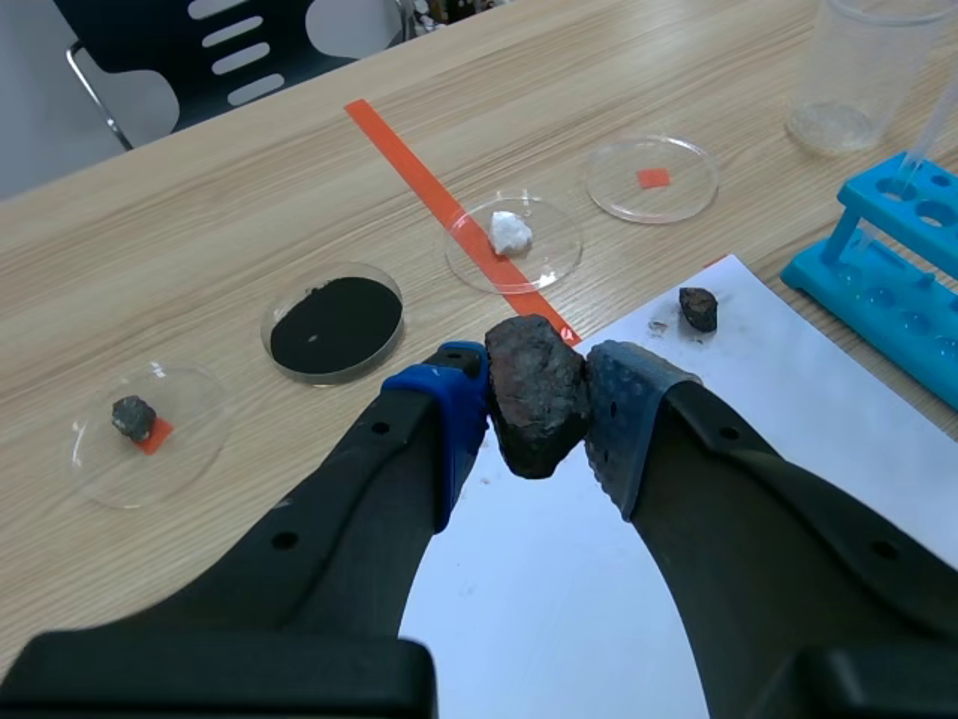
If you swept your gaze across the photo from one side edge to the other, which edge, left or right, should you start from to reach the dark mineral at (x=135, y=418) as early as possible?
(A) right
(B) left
B

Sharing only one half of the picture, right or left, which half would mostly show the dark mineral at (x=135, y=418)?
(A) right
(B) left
B

